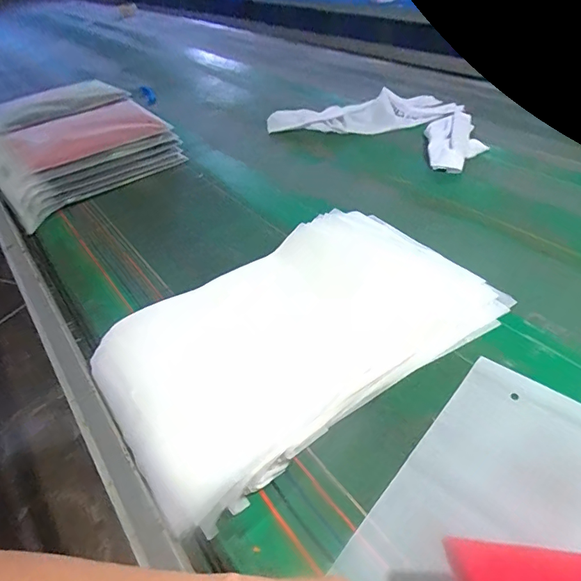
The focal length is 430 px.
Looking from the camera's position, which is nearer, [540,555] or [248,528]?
[540,555]

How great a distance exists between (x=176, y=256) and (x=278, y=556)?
1.00m

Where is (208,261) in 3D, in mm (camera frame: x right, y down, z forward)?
(-248, -88, 1309)

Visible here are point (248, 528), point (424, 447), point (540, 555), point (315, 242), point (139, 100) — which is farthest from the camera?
point (139, 100)

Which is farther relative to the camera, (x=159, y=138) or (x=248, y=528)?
(x=159, y=138)

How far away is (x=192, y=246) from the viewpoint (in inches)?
49.01

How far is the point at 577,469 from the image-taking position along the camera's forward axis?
0.43 metres

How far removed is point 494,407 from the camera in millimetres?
470

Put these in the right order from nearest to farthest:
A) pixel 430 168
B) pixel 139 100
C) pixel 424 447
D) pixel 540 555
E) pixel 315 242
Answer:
1. pixel 540 555
2. pixel 424 447
3. pixel 315 242
4. pixel 430 168
5. pixel 139 100

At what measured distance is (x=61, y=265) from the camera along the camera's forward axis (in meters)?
1.04

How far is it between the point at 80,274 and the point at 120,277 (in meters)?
0.13

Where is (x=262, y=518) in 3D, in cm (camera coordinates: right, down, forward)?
(-2.6, 21.4, 40.7)

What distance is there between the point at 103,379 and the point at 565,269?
0.69 meters

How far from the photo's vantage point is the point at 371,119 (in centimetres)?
110.6

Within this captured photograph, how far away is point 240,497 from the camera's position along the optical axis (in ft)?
1.34

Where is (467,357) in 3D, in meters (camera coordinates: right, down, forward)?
(0.212, 0.080, 0.521)

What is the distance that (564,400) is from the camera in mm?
466

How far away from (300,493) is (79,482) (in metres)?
1.37

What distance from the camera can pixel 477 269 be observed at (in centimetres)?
67.0

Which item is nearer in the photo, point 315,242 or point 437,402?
point 437,402

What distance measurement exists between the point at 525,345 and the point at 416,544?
0.881 feet

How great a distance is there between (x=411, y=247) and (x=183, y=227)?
72.7 cm

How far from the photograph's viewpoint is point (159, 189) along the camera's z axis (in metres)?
1.10
